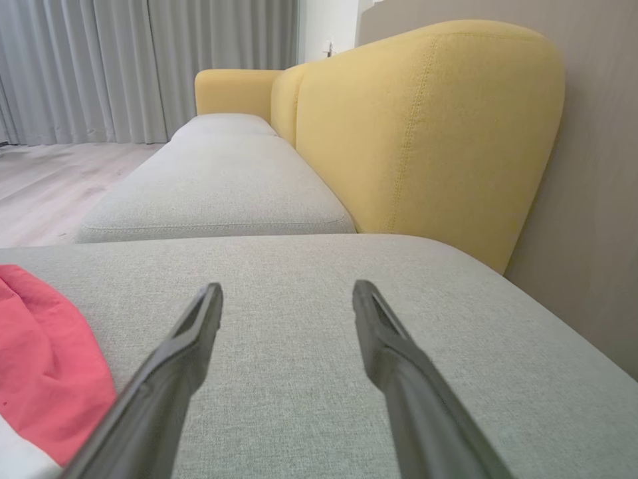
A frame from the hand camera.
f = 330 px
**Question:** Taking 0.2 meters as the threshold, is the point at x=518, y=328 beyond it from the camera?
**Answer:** yes

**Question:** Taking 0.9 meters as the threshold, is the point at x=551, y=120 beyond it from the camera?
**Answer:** no

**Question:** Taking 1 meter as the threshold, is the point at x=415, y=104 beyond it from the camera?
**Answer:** no

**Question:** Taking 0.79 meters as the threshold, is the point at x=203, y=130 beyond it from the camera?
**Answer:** yes

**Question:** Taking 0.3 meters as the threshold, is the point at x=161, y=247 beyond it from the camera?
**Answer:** yes

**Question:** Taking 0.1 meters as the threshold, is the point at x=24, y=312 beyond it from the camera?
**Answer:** yes

